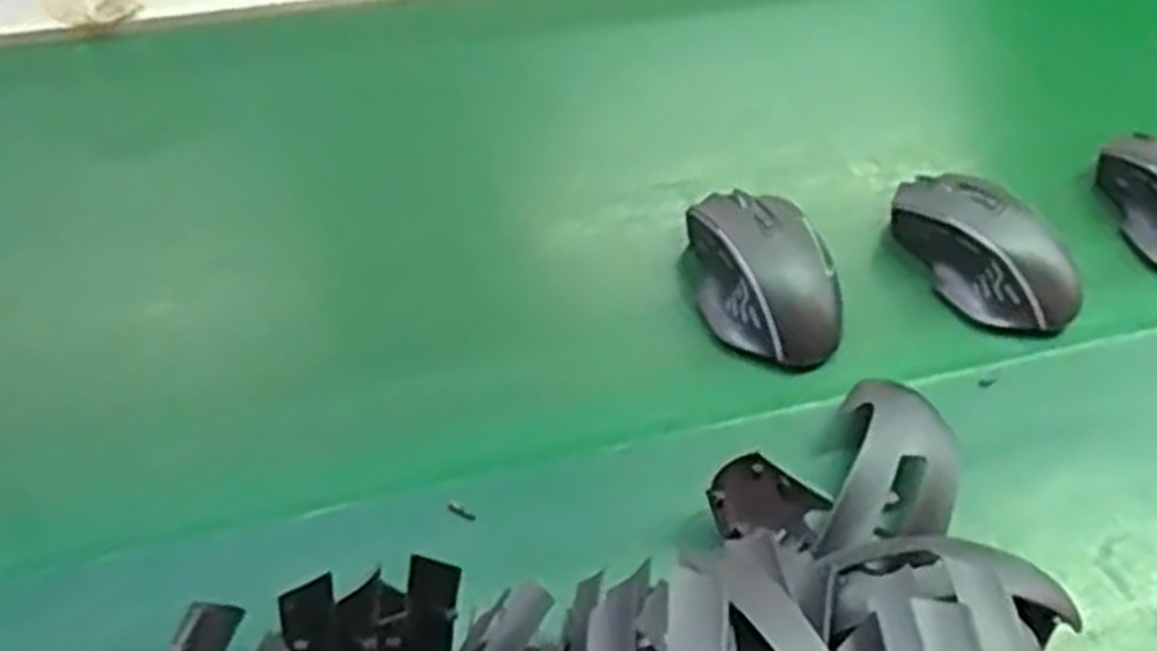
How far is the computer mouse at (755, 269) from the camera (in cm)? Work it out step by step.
Edge pixels: (771, 195), (771, 364)
Physical size ≈ 9.1 cm
Apparent size = 364 − 195 = 169 px
Focal length ≈ 1090 px
Depth = focal length × physical size / apparent size = 1090 × 9.1 / 169 = 58.7 cm
